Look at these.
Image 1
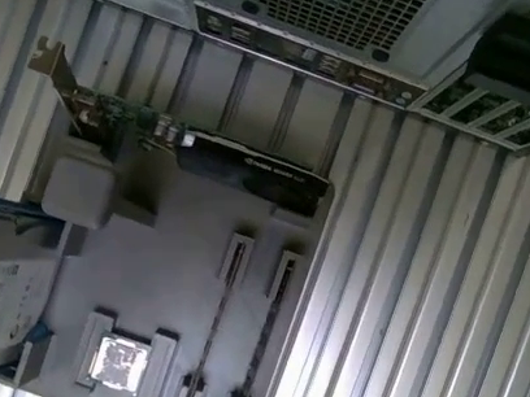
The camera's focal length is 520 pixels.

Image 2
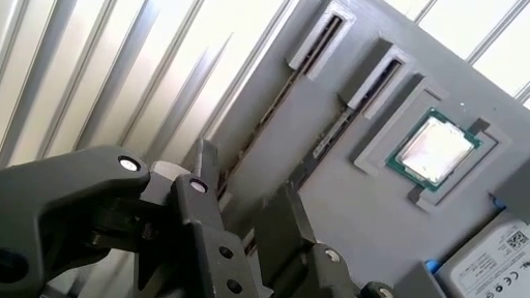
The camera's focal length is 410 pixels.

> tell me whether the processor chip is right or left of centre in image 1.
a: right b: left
b: left
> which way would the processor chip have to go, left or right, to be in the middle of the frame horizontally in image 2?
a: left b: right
a: left
